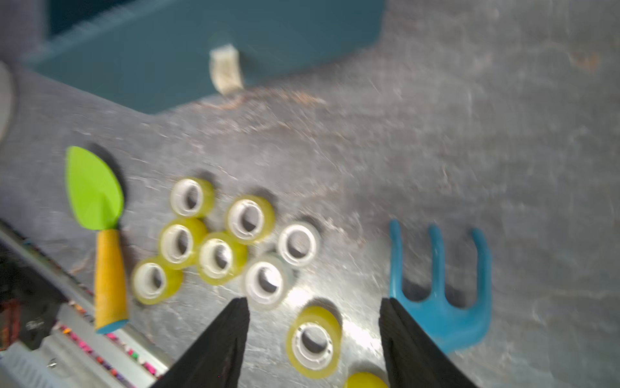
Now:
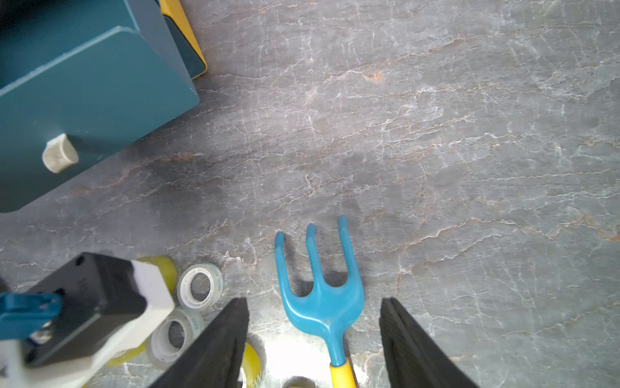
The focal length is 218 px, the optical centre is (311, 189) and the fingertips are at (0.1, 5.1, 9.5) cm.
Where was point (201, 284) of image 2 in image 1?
[298, 241]
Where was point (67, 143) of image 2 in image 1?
[237, 61]
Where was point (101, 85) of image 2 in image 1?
out of view
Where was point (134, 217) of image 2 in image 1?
[240, 148]
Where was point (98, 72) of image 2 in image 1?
out of view
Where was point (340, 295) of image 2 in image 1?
[458, 318]
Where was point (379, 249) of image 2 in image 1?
[512, 282]
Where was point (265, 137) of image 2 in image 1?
[404, 103]
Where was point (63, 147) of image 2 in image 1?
[234, 66]
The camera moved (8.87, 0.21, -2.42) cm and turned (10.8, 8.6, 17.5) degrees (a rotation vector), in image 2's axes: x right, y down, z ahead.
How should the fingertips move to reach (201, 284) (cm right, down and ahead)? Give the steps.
Same point in image 1: (298, 241)
Lens distortion: small
With the camera's turn undone = (298, 241) rotated by (-10.8, -8.6, -17.5) degrees = (287, 295)
Disparity in x = 287 − 201 = 86 px
Pixels from centre = 287 − 311 = -24 px
Depth = (focal length × move right − pixels from centre × move ahead) / disparity = (218 × 8.87 − (-24) × (-2.42)) / 86 = (1933.66 − 58.08) / 86 = 1875.58 / 86 = 21.8 cm
Right of the camera ≈ -11.1 cm
Down from the camera ≈ 8.9 cm
From the fingertips = (right, down, depth) − fingertips = (-11.1, 8.9, 21.8) − (0.1, 5.1, 9.5) = (-11.2, 3.8, 12.3) cm
Would closing now pinch that exact spot? no
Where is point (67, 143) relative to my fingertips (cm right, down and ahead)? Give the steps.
Same point in image 1: (237, 61)
Lens distortion: small
With the camera's turn undone = (237, 61) rotated by (-10.8, -8.6, -17.5) degrees = (177, 135)
Disparity in x = 177 − 67 = 110 px
Pixels from centre = 177 − 311 = -134 px
Depth = (focal length × move right − pixels from centre × move ahead) / disparity = (218 × 8.87 − (-134) × (-2.42)) / 110 = (1933.66 − 324.28) / 110 = 1609.38 / 110 = 14.6 cm
Right of the camera ≈ -16.4 cm
Down from the camera ≈ -2.9 cm
From the fingertips = (right, down, depth) − fingertips = (-16.4, -2.9, 14.6) − (0.1, 5.1, 9.5) = (-16.5, -8.0, 5.1) cm
Would closing now pinch that exact spot? no
